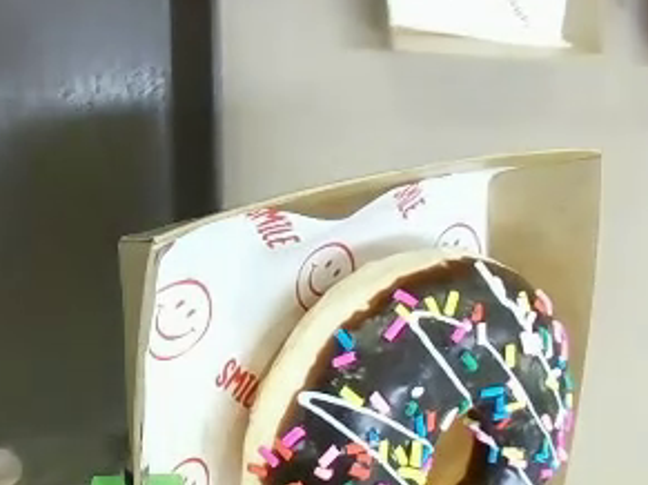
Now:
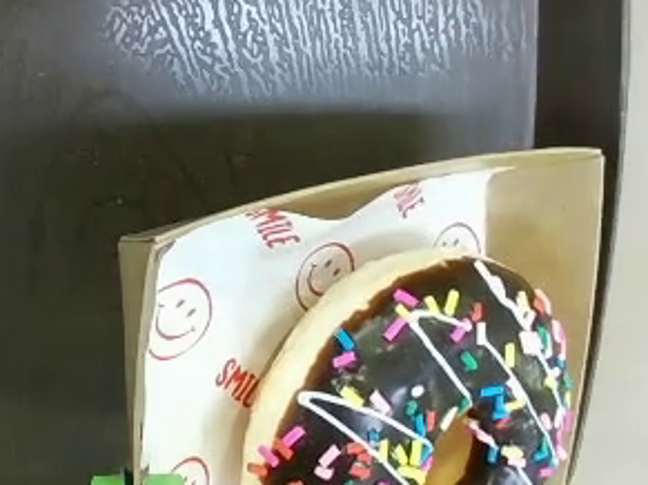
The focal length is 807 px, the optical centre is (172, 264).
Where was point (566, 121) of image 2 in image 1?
[195, 182]
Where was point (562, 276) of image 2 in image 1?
moved
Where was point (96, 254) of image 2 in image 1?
out of view
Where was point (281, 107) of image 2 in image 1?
[1, 179]
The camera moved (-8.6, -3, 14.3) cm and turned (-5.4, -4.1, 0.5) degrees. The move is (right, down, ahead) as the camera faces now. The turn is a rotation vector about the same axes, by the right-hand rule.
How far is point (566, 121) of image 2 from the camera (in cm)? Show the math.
Match in image 1: (195, 182)
Lens distortion: too large to triangulate
Depth ≈ 22.9 cm
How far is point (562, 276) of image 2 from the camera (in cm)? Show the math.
Match in image 1: it moved, so can't triangulate
Depth ≈ 19.3 cm
